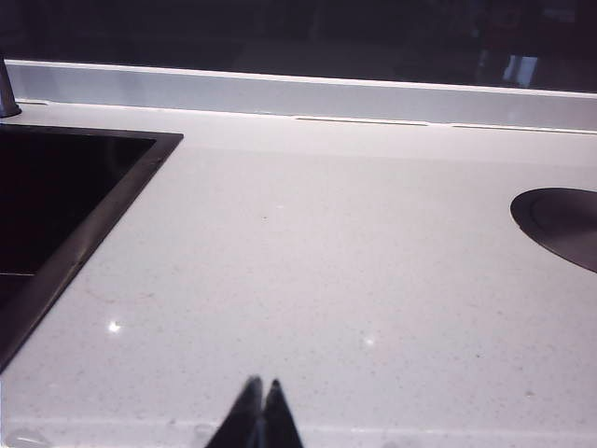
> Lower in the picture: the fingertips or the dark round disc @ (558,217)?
the fingertips
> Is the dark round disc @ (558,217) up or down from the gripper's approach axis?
down
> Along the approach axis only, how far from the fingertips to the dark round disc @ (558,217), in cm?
roughly 28 cm
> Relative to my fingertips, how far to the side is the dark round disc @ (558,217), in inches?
right: 9 in
